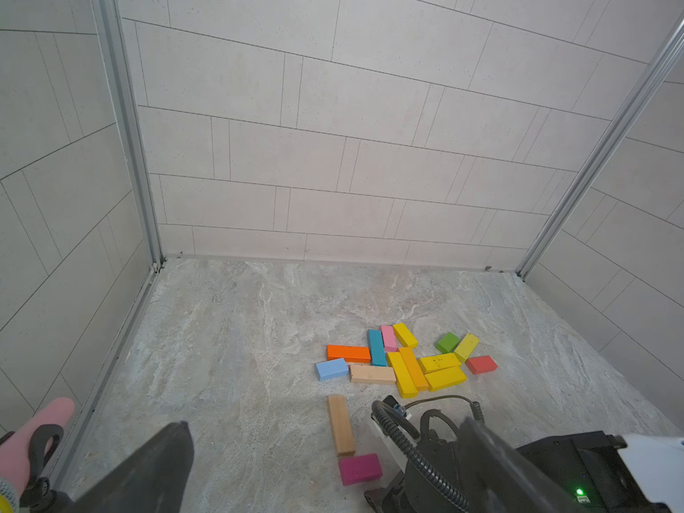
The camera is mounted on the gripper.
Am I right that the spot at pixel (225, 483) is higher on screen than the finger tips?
no
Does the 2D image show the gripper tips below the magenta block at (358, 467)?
no
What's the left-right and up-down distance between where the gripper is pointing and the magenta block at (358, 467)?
4.8 cm to the right and 33.9 cm down
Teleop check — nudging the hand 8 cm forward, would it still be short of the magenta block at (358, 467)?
yes
